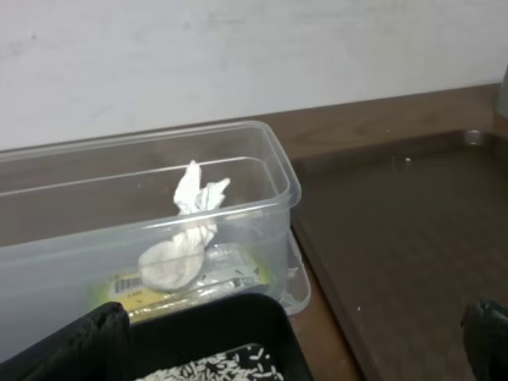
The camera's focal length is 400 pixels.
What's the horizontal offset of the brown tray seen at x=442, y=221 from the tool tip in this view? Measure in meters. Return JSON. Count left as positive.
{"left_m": -0.140}
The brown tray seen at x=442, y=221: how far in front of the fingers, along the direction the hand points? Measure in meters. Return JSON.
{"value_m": 0.250}
